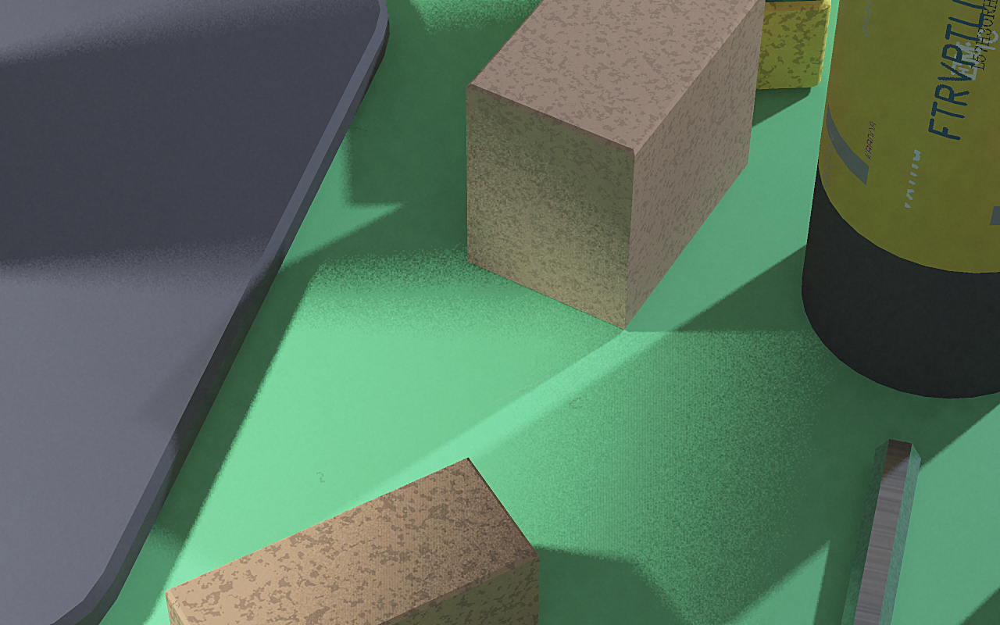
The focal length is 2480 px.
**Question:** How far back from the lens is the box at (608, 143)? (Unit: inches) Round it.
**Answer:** 20 inches

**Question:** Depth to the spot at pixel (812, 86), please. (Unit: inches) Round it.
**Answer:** 24 inches

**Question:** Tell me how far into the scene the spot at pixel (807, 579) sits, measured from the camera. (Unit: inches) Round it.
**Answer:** 20 inches

